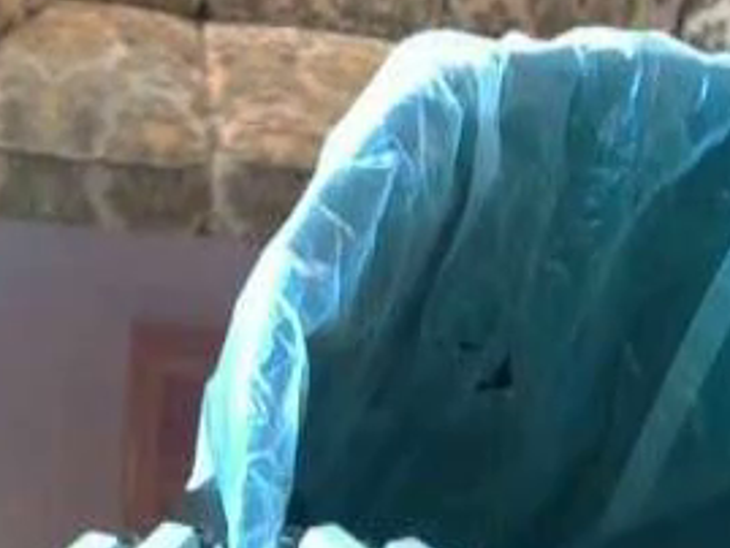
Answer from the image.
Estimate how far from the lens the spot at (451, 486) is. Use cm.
27.0

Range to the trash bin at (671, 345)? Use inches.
10.5

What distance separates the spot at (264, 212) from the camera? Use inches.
56.0

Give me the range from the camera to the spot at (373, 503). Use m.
0.258

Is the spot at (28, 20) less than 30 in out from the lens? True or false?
false

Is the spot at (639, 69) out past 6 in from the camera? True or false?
true

